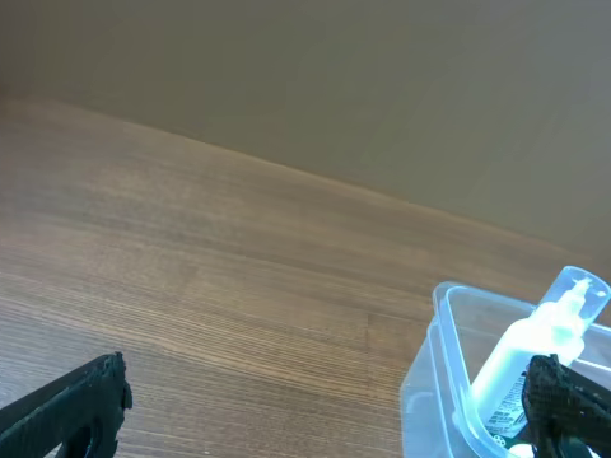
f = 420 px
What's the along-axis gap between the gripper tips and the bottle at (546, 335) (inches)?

I'd say 3.5 inches.

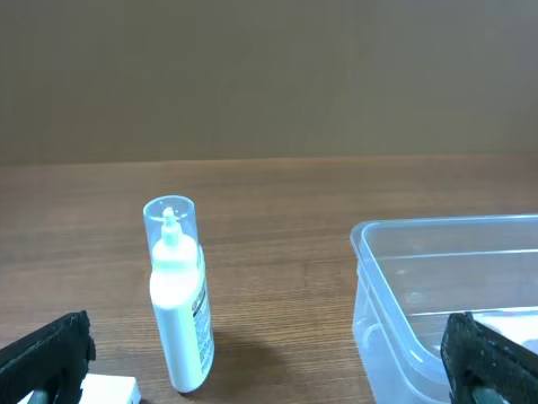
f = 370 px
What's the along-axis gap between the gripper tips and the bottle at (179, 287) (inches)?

I'd say 3.6 inches.

